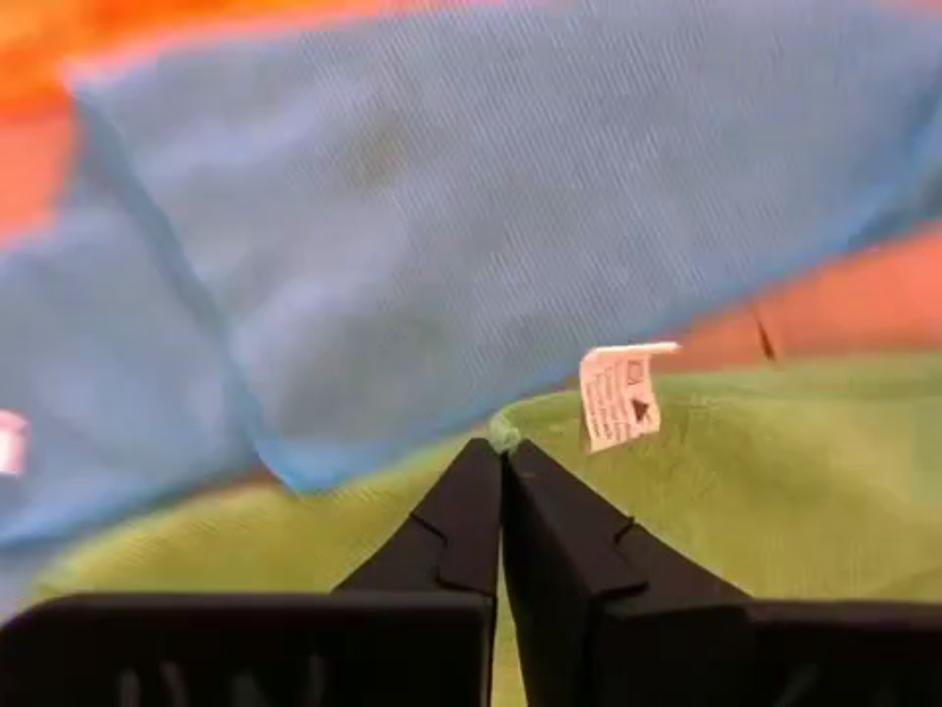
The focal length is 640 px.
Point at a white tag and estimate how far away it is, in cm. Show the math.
Location: (617, 383)
Edge pixels: (627, 347), (634, 437)
Size in the image = √((634 - 627)² + (437 - 347)²) = 90 px
Physical size ≈ 2.8 cm
Distance = focal length · physical size / size in the image = 640 · 2.8 / 90 = 19.9 cm
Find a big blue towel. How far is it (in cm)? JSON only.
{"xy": [403, 205], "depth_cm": 19.3}
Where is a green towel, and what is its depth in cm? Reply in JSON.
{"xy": [852, 478], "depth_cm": 18.9}
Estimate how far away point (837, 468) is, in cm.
18.9
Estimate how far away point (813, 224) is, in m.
0.185
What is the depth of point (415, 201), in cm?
19.2
